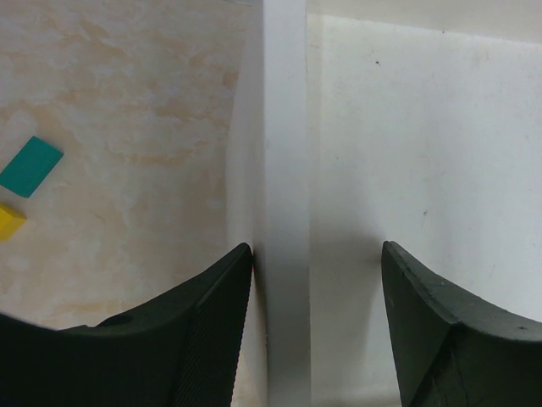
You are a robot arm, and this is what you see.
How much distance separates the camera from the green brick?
320 mm from the camera.

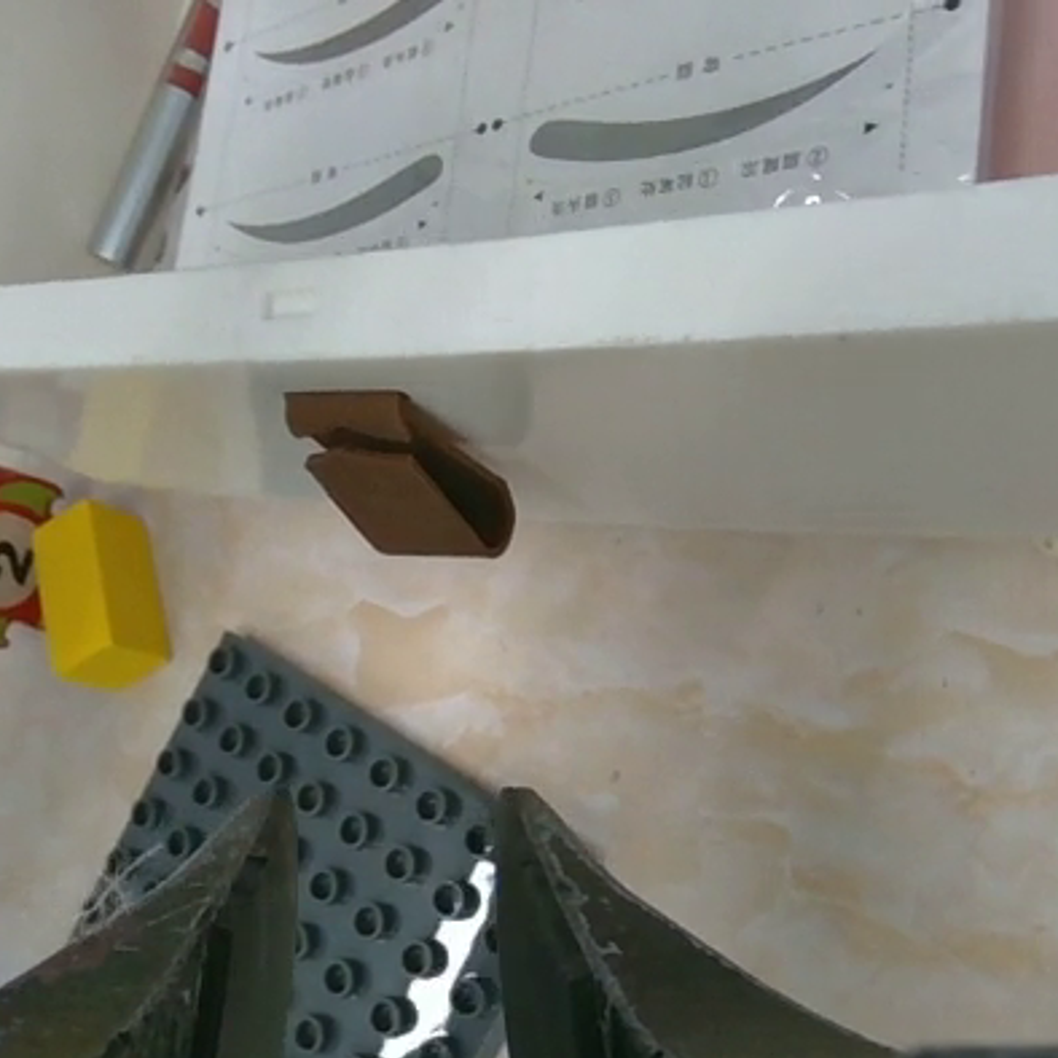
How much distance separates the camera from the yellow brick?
342 mm from the camera.

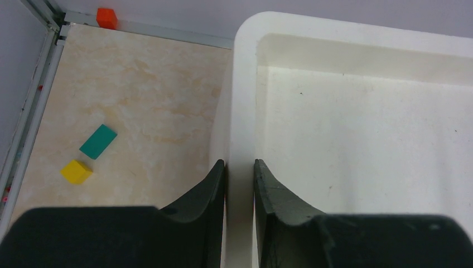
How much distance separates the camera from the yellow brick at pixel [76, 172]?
336 mm from the camera.

